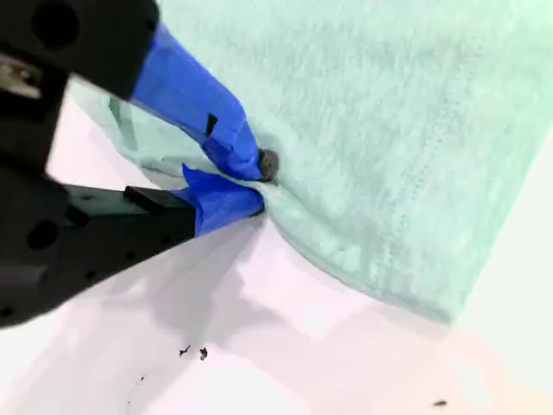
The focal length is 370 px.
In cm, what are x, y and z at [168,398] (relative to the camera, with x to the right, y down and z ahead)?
(-4.3, 7.4, 12.9)

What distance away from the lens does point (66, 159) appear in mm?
177

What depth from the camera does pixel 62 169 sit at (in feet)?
0.57

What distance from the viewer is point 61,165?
0.18m

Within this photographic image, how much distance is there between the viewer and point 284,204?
0.415ft

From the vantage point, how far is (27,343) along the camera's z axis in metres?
0.16

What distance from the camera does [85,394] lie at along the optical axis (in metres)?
0.14

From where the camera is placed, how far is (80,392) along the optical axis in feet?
0.46

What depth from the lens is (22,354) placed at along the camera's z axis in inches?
6.10

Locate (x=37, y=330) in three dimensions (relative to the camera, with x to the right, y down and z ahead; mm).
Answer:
(-105, 59, 156)

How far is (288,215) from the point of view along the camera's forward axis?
12.6 centimetres

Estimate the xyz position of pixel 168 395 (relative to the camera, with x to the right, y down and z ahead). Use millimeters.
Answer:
(-43, 73, 129)
